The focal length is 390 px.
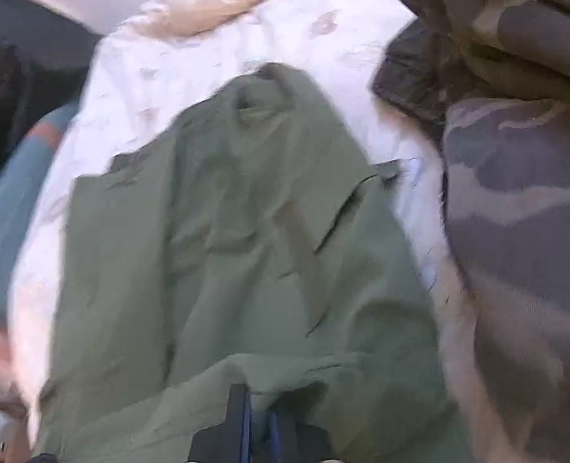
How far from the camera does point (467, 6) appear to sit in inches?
6.87

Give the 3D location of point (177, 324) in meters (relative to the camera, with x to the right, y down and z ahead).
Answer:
(-0.099, 0.084, 0.347)

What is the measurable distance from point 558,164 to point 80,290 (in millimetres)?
513

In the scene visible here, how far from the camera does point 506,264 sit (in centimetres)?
13.7

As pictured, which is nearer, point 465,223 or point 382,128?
point 465,223

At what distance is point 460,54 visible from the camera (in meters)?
0.241

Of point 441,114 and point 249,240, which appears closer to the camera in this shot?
point 441,114

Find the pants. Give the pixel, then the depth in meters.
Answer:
(248,229), 0.375 meters

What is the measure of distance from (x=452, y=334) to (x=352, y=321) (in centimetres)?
6.3

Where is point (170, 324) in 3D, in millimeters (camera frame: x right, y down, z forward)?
(-108, 86, 350)

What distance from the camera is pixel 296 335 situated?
0.917 ft

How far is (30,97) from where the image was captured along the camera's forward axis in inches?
29.87

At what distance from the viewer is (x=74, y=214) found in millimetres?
528

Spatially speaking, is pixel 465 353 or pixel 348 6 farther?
pixel 348 6

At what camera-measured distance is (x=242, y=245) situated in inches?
14.58

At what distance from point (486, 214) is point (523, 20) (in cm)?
10.3

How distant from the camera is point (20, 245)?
22.69 inches

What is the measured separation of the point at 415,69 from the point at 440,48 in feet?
0.109
